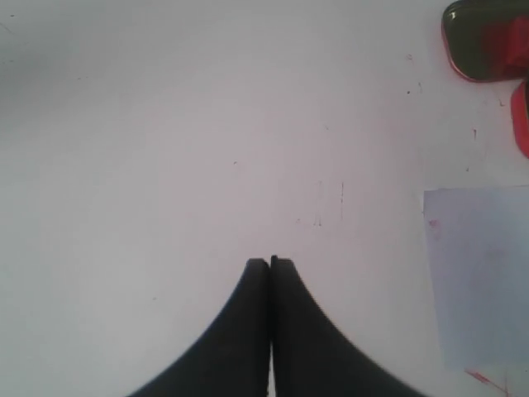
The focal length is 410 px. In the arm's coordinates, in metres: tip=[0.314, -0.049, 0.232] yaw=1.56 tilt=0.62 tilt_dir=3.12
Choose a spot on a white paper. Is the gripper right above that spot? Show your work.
White paper: pixel (478, 274)
Going straight down, the gripper lands at: (263, 290)
Offset right in the image ≈ 0.175 m
Offset up in the image ≈ 0.014 m
Image right, in the arm's axes = (cos(yaw), sin(yaw)) = (cos(1.56), sin(1.56)) = (0.011, 1.000)
Image up, in the arm's axes = (-sin(yaw), cos(yaw)) = (-1.000, 0.011)
Move = offset right × image right + offset up × image up = 0.175 × (0.011, 1.000) + 0.014 × (-1.000, 0.011) = (-0.012, 0.175) m
Target = tip + move = (0.314, -0.049) + (-0.012, 0.175) = (0.302, 0.126) m
Length of the move = √((-0.012)² + 0.175²) = 0.175 m
Lined up (within 0.02 m)? 0.175 ≥ 0.02, so no
